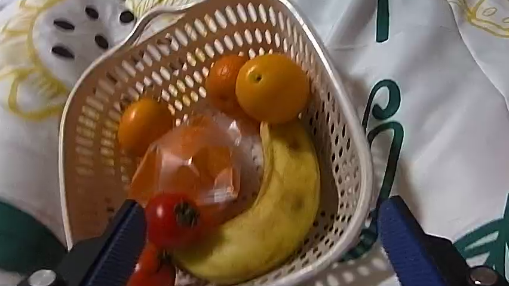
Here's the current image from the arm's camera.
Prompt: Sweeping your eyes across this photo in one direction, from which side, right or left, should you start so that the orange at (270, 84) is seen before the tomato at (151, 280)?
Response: Right.

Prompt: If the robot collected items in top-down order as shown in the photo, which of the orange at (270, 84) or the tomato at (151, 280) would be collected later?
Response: The tomato.

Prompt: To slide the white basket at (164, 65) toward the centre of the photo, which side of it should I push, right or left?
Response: Left.

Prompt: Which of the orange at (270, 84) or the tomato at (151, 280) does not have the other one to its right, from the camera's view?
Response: The orange.

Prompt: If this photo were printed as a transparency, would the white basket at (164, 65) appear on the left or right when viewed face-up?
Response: Left.

